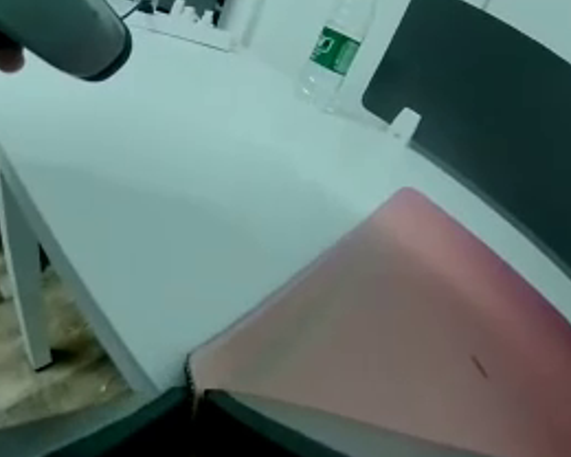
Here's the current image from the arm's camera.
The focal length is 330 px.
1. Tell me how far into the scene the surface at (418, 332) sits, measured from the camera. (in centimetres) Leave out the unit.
21.1
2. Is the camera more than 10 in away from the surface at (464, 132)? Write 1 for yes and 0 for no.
1
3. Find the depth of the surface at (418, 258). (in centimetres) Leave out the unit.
28.4
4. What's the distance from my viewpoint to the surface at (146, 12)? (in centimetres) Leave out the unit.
54.5
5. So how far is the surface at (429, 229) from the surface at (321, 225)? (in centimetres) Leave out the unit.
14.7
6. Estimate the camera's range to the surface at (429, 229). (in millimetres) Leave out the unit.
342
